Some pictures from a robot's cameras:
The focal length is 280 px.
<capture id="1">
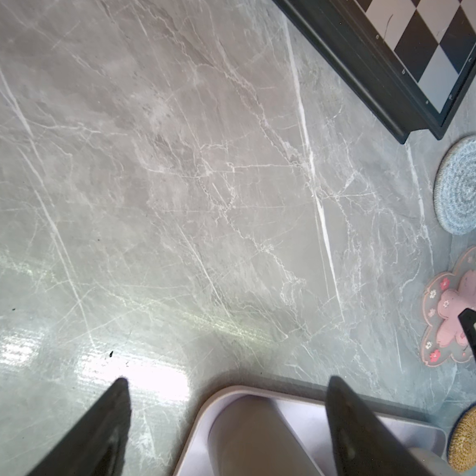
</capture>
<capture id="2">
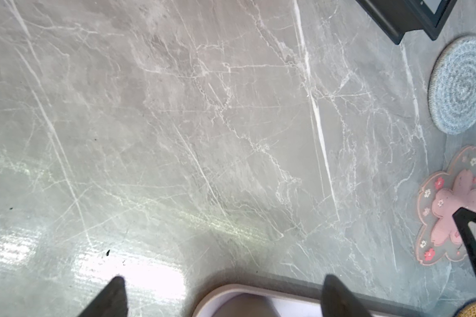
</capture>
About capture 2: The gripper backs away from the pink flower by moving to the left.
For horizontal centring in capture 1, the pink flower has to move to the left.
